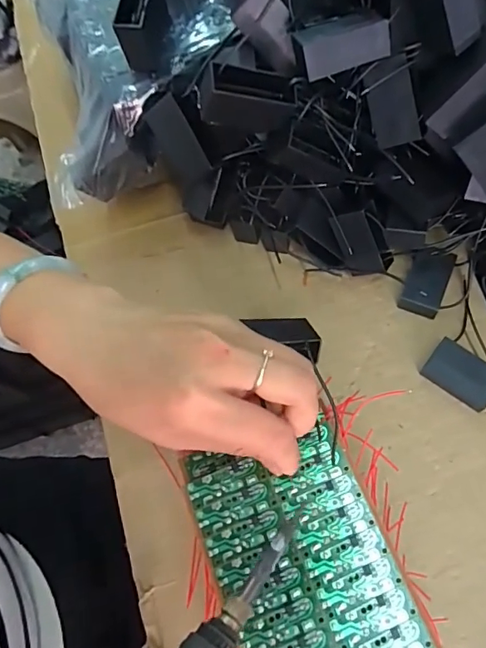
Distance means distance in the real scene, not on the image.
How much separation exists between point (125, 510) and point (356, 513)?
154 mm

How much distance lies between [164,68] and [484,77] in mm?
194

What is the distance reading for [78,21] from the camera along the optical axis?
34.6 cm

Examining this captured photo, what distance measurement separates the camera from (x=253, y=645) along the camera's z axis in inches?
9.29

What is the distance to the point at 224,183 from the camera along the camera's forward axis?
32.9cm

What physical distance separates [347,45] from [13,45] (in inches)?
32.72

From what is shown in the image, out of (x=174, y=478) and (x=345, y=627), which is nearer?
(x=345, y=627)

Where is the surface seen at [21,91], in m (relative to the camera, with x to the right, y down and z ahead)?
(-0.388, -0.418, 0.984)

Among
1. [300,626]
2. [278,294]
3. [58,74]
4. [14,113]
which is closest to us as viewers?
[300,626]

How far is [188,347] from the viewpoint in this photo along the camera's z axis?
0.705ft

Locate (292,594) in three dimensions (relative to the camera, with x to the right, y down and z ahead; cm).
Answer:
(2.7, 14.3, 24.3)

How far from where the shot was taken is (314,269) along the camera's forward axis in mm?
361

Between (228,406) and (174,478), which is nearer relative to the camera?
(228,406)

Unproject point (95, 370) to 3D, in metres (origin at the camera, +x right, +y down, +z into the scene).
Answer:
(-0.067, 0.024, 0.242)

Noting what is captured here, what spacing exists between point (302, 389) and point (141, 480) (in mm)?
160

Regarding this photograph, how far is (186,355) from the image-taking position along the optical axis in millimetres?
214

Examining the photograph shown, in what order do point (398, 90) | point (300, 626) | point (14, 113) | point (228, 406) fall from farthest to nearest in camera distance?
point (14, 113) → point (398, 90) → point (300, 626) → point (228, 406)

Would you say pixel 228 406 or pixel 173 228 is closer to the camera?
pixel 228 406

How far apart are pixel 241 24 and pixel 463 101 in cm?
13.7

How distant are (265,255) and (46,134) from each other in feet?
0.85

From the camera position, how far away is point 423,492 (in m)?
0.29

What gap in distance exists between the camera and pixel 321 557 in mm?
248

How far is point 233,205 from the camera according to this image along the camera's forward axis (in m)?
0.34
